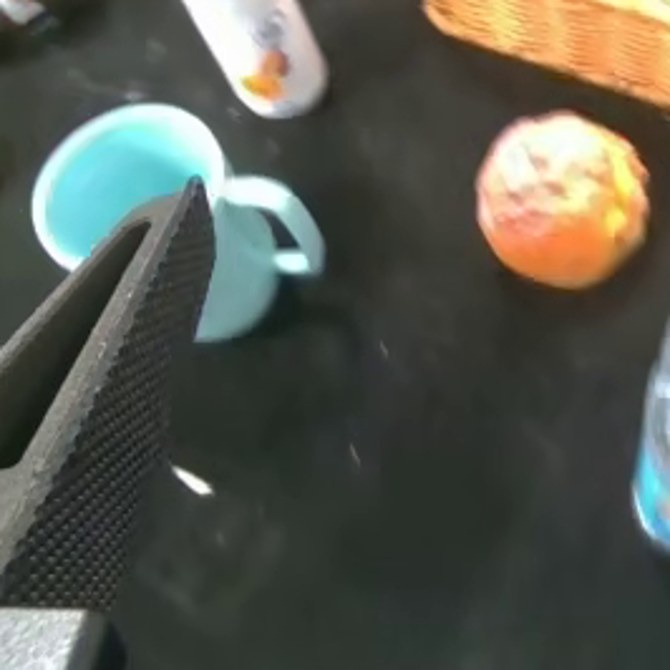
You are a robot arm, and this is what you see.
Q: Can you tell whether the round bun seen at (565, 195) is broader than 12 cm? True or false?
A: false
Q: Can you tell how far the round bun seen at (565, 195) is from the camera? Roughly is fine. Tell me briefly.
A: Measured from the camera, the round bun seen at (565, 195) is 34 cm away.
